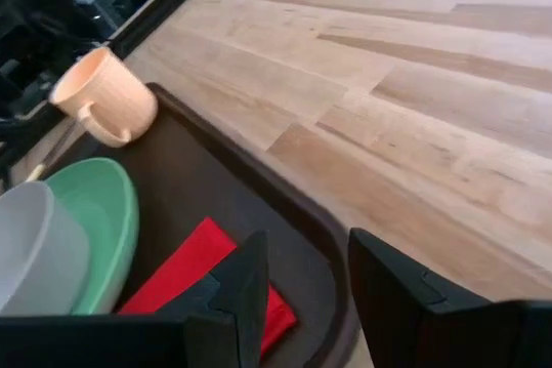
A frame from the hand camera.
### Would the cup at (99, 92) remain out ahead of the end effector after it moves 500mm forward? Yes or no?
no

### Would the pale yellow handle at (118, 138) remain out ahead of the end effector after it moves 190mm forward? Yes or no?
yes

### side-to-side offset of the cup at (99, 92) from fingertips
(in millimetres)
Should be 201mm left.

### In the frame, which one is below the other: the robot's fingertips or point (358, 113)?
In the frame, the robot's fingertips are below point (358, 113).

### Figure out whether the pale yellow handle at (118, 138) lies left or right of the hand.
Left.

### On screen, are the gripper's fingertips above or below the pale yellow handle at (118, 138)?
The gripper's fingertips appear below the pale yellow handle at (118, 138) in the photo.

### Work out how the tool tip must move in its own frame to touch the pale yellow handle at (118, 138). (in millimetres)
The gripper should go 192mm left, 28mm down and 279mm forward.

